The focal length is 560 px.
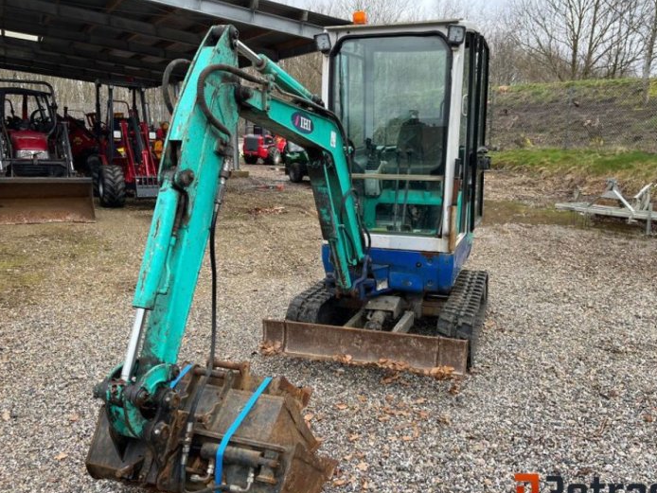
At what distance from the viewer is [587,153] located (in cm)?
1677

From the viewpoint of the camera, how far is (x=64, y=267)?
24.9ft

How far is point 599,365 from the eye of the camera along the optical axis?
459 cm

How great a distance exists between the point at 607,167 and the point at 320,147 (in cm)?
1369

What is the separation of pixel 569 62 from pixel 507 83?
737 cm

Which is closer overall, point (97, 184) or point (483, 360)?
point (483, 360)

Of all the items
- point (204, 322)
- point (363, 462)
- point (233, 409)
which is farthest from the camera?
point (204, 322)

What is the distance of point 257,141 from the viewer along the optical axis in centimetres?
505

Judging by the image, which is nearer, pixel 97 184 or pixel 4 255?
pixel 4 255

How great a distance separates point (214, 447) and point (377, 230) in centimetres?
256

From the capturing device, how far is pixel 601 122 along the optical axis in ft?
60.3

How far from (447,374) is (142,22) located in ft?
31.8

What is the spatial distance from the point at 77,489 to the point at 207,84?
7.32 feet

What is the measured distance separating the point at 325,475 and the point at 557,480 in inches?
52.7

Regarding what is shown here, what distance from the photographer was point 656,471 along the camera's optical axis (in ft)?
10.4

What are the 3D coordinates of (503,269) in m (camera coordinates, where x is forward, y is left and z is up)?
(7.88, -2.48, -0.32)

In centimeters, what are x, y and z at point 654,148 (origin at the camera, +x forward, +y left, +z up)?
(1568, -928, 280)

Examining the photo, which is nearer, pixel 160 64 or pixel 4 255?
pixel 4 255

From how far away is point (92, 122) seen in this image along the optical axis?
573 inches

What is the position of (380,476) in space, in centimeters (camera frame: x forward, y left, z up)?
(314, -29, -130)

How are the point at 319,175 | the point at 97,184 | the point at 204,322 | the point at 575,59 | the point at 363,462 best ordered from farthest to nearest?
the point at 575,59
the point at 97,184
the point at 204,322
the point at 319,175
the point at 363,462

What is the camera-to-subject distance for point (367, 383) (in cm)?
424

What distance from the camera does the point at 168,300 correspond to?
2.55 meters
